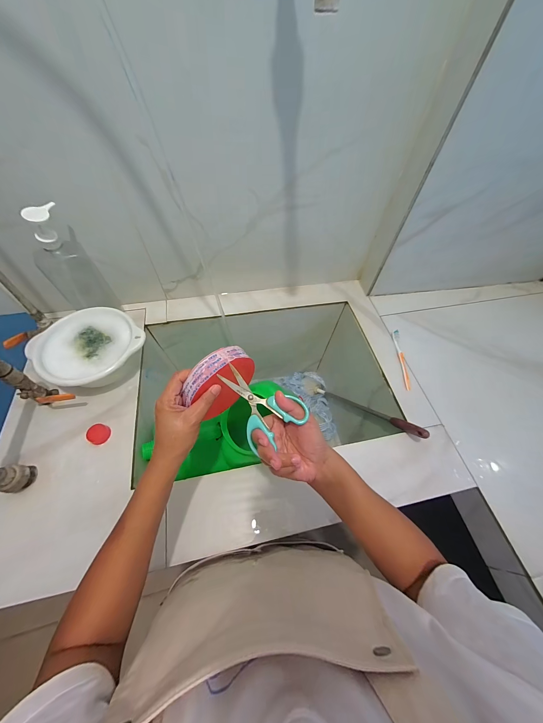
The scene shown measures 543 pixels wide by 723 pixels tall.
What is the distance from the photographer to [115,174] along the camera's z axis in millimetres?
475

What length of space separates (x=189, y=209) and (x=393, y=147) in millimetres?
451

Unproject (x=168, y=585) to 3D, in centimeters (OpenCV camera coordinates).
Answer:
(-17.1, 37.0, 41.4)

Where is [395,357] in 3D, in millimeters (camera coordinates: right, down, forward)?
(318, -10, 644)

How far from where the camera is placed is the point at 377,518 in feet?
1.03

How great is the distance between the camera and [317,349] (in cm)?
99.0

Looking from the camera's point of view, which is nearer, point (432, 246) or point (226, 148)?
point (226, 148)

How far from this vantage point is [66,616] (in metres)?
0.26

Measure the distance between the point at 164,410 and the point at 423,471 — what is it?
1.745ft

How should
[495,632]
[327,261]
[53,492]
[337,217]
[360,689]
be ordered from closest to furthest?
[360,689] → [495,632] → [53,492] → [337,217] → [327,261]

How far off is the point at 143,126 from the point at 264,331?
634 millimetres

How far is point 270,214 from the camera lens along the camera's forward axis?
57.7 cm

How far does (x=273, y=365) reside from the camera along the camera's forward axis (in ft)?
3.42

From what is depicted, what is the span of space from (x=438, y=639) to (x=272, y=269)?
703 millimetres

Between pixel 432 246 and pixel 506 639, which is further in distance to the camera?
pixel 432 246

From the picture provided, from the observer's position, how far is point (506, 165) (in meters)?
0.54

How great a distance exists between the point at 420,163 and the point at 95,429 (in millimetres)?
878

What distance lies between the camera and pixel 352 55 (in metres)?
0.41

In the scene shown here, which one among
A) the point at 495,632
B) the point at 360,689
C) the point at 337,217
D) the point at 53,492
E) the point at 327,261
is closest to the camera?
the point at 360,689

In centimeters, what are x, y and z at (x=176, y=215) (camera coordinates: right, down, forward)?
(-21.1, -32.5, 55.6)

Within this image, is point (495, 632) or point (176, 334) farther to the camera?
point (176, 334)

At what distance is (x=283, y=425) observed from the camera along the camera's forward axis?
1.071ft

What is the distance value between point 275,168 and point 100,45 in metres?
0.30
